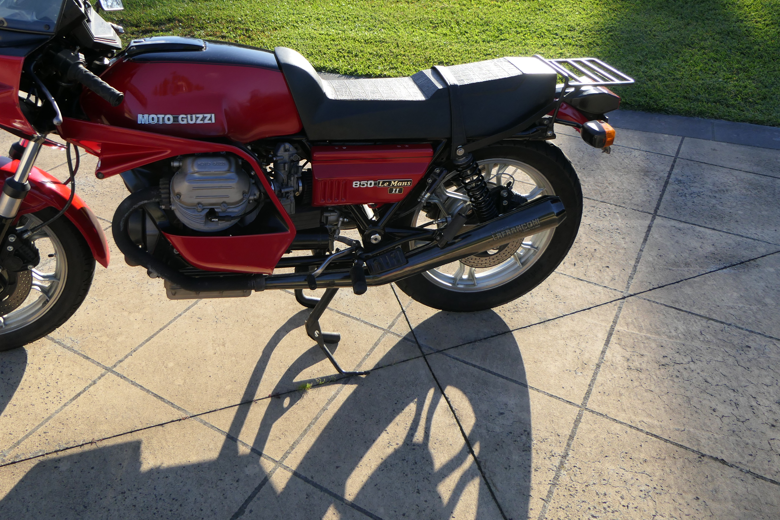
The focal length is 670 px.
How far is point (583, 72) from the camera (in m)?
1.919
